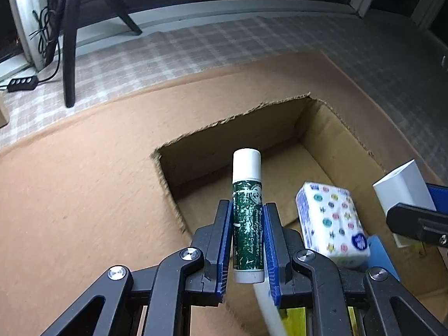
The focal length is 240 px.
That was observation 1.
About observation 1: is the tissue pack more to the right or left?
right
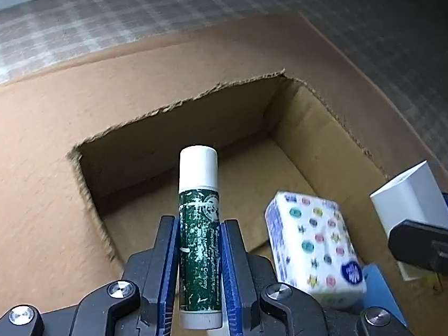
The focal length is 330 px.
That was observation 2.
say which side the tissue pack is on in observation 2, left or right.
right
